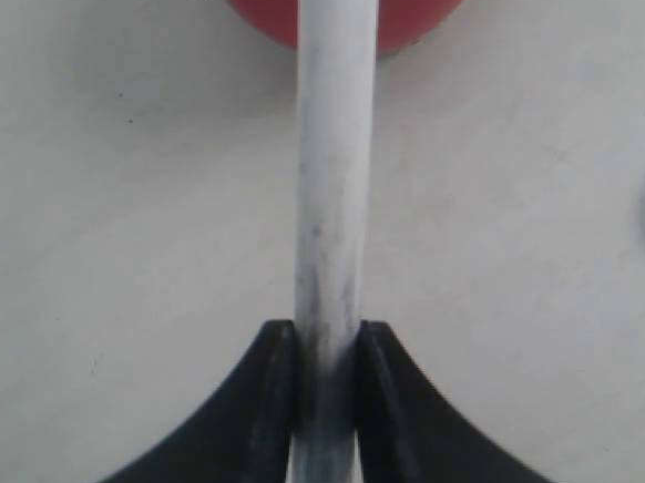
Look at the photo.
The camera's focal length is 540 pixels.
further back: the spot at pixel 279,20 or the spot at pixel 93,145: spot at pixel 93,145
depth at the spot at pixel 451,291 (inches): 11
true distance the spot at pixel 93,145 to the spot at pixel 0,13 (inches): 4
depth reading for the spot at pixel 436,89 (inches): 11
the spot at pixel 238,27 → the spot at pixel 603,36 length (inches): 7
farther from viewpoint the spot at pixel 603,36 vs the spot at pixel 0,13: spot at pixel 0,13
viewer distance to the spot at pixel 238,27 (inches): 12
